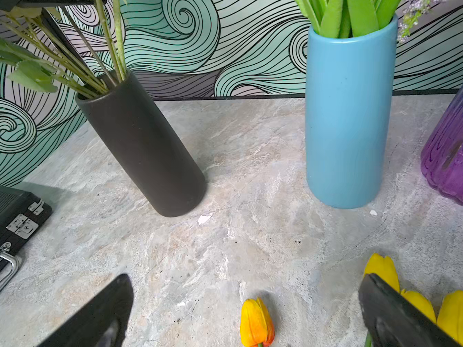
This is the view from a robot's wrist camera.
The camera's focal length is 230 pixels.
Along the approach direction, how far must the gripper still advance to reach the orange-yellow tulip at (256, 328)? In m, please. 0.074 metres.
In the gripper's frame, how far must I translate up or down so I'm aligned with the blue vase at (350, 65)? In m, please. Up by 0.064 metres.
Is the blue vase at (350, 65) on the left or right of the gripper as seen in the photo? Right.
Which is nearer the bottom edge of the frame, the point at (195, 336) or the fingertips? The point at (195, 336).
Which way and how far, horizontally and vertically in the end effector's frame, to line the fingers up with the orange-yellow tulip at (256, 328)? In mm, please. Right by 12 millimetres, down by 163 millimetres.
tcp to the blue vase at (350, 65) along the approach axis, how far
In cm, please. 15.0 centimetres.
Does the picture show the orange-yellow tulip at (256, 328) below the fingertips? Yes.
